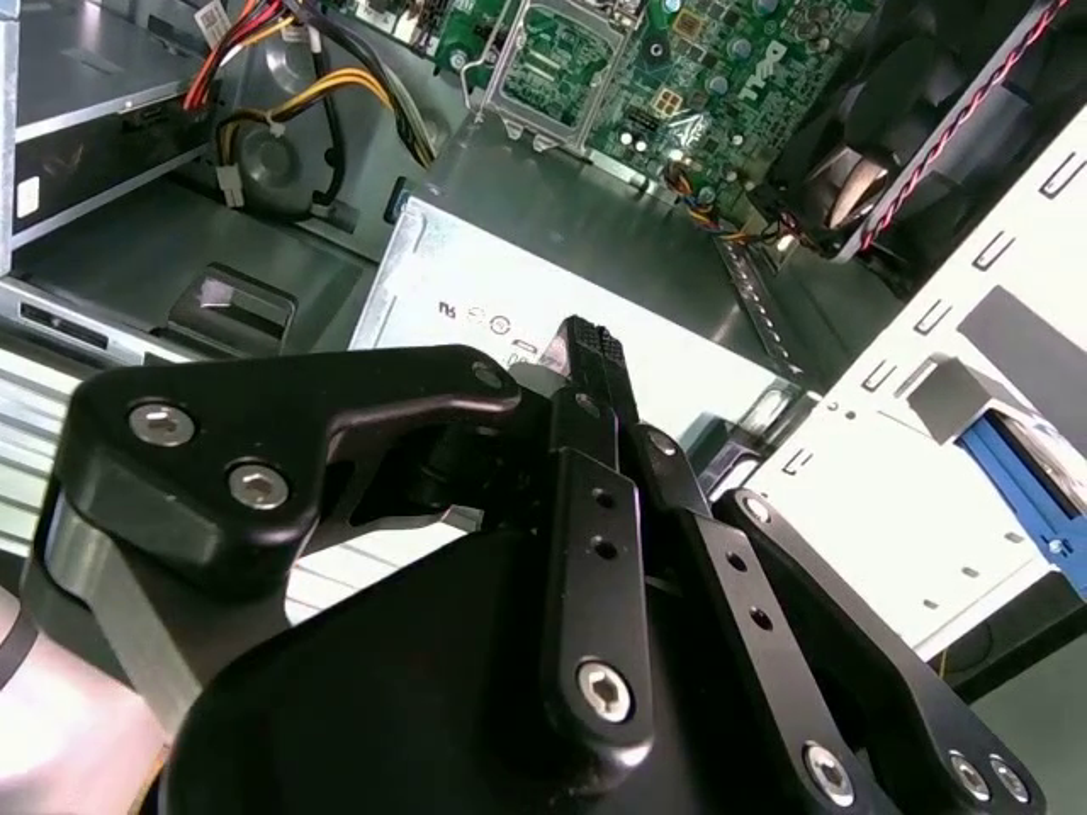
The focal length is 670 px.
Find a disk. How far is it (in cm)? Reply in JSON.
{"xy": [1025, 484], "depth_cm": 32.2}
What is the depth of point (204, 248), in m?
0.305
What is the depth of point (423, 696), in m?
0.064
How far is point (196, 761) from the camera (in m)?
0.050
